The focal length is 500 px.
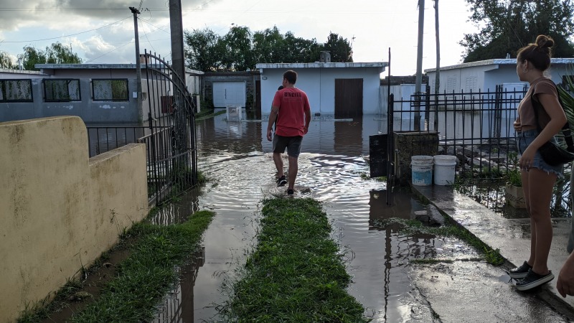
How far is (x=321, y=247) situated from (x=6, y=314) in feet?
9.25

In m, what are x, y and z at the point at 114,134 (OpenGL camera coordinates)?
(-6.85, 1.07, -19.83)

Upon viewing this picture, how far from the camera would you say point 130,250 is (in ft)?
16.9

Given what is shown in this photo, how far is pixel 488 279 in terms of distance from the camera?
4.32m

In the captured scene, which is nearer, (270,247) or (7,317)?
(7,317)

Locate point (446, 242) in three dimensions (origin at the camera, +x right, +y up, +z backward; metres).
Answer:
(1.72, -0.88, -5.39)

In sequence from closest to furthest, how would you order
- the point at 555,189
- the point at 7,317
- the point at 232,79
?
the point at 7,317, the point at 555,189, the point at 232,79

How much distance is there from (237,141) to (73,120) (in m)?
11.4

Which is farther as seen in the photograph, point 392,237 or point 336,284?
point 392,237

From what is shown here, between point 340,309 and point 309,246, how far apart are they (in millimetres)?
1427

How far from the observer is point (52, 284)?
396 cm

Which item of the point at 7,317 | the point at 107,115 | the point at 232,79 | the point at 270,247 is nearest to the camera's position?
the point at 7,317

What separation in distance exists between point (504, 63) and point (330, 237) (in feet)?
68.2

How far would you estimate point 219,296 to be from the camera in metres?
4.12

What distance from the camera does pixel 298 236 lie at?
5.45m

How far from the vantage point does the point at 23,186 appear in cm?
357

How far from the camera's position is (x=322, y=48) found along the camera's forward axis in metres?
51.2

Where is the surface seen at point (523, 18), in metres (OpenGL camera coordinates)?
(18.42, 11.15, -38.91)

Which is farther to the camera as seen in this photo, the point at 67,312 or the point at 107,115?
the point at 107,115

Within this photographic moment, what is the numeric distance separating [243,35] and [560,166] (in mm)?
52936

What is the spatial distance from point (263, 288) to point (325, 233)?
68.9 inches

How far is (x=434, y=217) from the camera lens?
6.31m

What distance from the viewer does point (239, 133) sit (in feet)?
60.9
